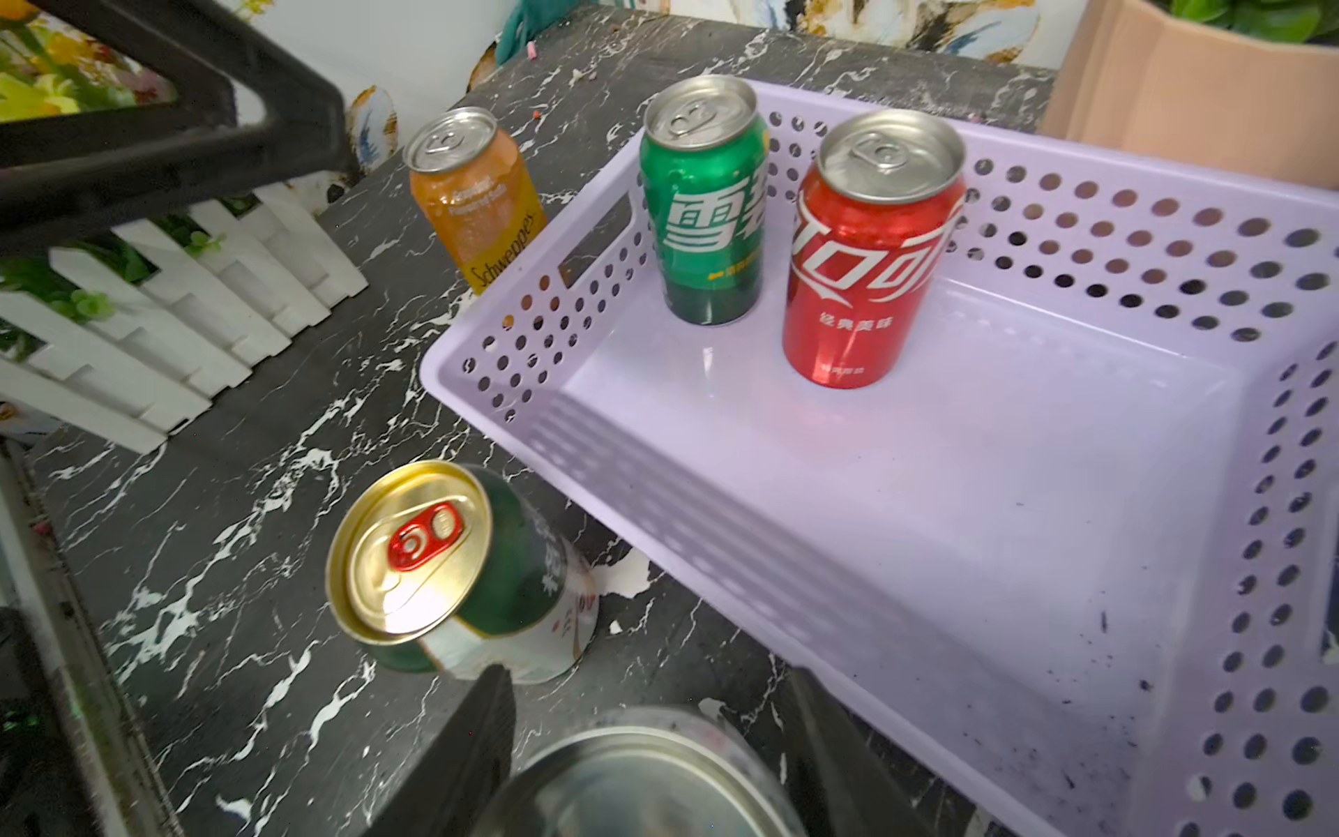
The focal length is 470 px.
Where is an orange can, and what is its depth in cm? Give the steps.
Position in the image: (471, 187)
Edge pixels: (432, 223), (523, 163)
Apparent size = sqrt((523 - 432)**2 + (223 - 163)**2) = 109 px
True size ~ 6.0 cm
Depth = focal length * true size / apparent size = 470 * 6.0 / 109 = 25.9 cm
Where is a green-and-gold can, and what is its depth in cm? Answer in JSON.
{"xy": [457, 588], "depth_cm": 13.6}
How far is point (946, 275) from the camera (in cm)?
28.7
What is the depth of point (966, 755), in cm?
18.5
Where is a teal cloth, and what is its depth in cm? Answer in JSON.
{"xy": [518, 36], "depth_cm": 58.4}
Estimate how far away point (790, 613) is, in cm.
22.0
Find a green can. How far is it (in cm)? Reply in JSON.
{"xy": [704, 144], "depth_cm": 21.0}
